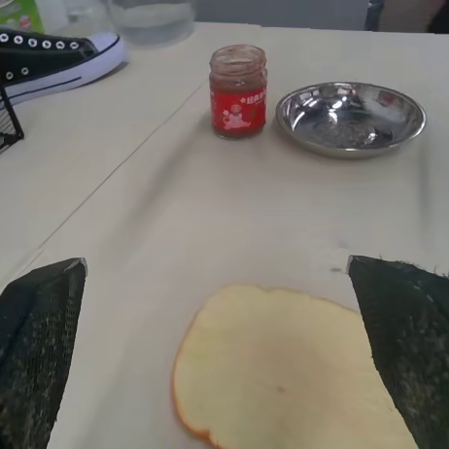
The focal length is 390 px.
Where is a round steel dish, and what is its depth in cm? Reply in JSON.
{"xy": [351, 117], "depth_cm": 40.1}
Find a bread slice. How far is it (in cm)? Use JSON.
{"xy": [303, 374], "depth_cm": 20.8}
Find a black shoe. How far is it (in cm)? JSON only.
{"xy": [59, 54], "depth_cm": 52.4}
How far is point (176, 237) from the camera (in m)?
0.312
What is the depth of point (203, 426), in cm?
19.6
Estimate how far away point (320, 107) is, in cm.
41.1
